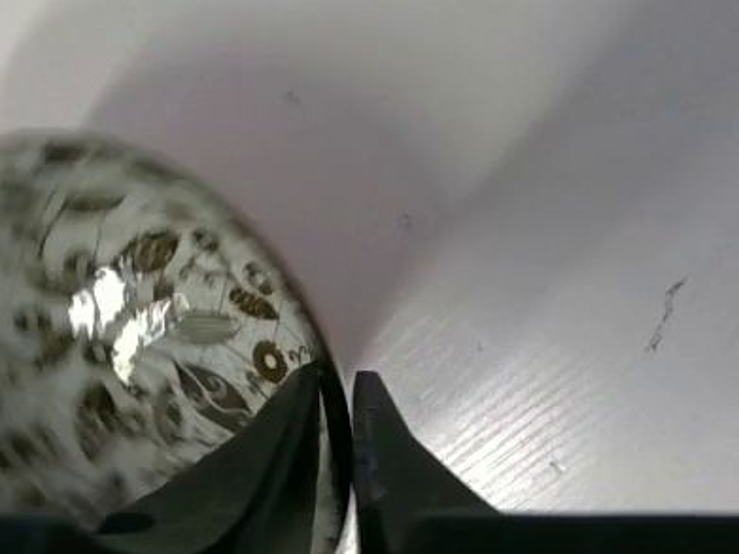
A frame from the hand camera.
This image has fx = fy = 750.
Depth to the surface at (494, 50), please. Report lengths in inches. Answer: Roughly 6.6in
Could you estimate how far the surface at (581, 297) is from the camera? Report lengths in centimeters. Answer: Roughly 17.7cm
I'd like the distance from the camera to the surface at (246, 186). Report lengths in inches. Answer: Roughly 7.3in
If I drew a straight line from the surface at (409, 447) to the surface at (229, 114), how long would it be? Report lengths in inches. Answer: Roughly 4.3in
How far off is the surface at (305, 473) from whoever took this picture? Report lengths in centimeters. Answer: Roughly 12.2cm
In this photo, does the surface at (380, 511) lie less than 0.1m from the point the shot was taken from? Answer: Yes
